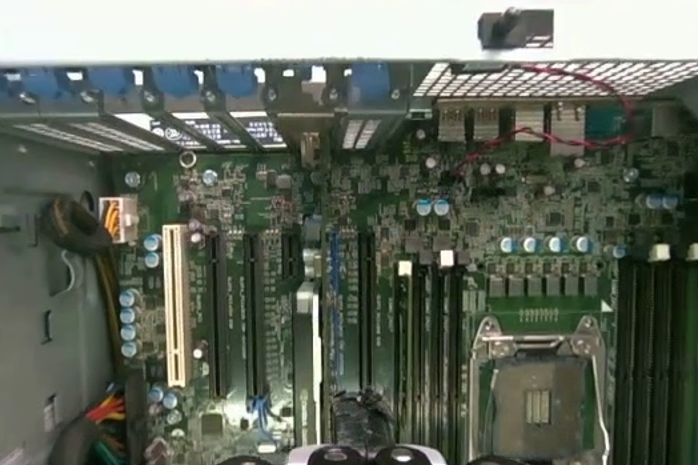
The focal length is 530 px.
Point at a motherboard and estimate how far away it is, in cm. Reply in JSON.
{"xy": [436, 272], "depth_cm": 28.4}
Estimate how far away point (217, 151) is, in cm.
28.0
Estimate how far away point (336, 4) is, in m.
0.13
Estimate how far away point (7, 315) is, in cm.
20.1
